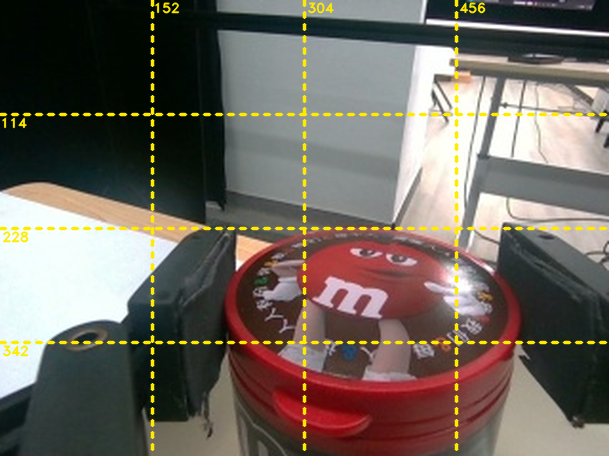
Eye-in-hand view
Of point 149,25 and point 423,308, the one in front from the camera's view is point 423,308.
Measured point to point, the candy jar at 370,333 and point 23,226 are 36.0 centimeters apart.
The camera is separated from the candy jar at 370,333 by 7.0 centimeters.
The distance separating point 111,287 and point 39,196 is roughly 23.3 centimeters.
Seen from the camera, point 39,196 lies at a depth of 43.9 centimeters.
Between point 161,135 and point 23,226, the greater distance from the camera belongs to point 161,135.
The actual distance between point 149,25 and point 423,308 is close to 126.5 centimeters.
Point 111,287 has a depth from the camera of 27.3 centimeters.
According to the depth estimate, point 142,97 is 123.4 centimeters from the camera.
